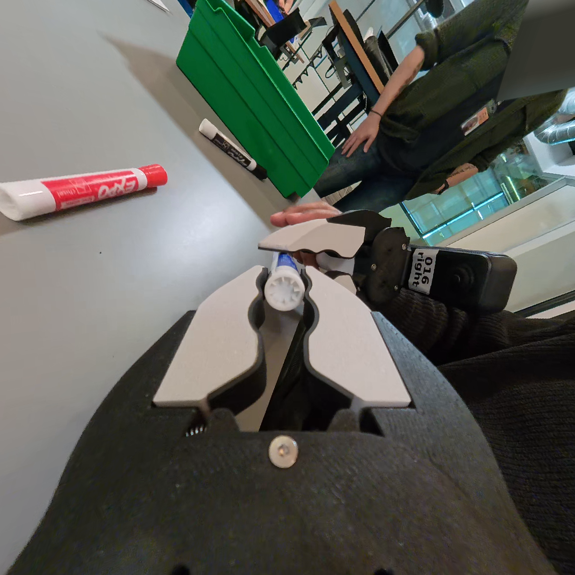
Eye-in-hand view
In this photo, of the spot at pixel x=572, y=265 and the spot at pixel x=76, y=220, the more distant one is the spot at pixel x=572, y=265.
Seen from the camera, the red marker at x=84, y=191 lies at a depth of 0.15m.
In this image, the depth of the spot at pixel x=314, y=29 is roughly 4.04m.
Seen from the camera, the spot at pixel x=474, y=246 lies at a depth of 3.06m.
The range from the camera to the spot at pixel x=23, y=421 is 0.10m.
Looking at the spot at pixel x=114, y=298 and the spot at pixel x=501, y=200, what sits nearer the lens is the spot at pixel x=114, y=298.
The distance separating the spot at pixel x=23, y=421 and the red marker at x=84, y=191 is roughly 0.13m.
